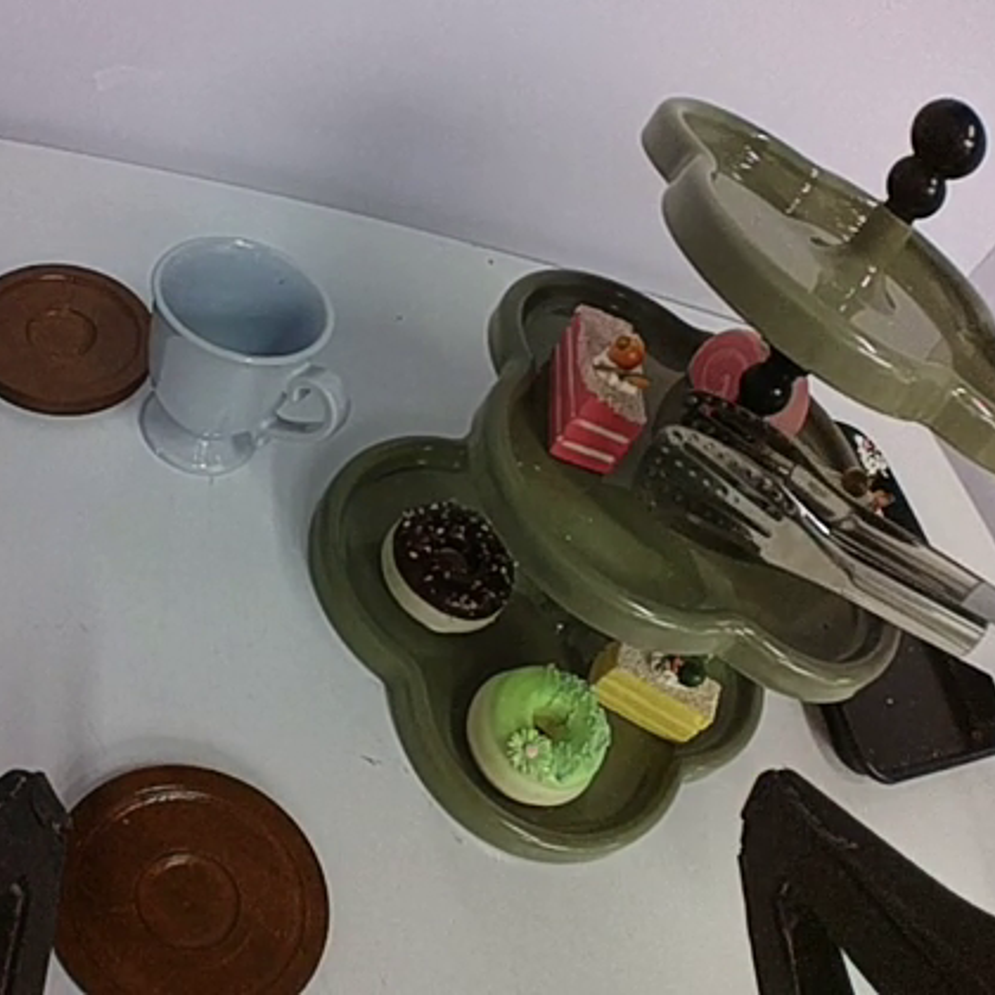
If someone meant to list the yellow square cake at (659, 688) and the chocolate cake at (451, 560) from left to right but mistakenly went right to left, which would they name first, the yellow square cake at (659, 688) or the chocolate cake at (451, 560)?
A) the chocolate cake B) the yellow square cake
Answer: B)
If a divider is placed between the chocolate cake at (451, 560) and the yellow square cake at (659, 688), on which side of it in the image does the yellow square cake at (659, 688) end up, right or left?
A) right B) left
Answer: A)
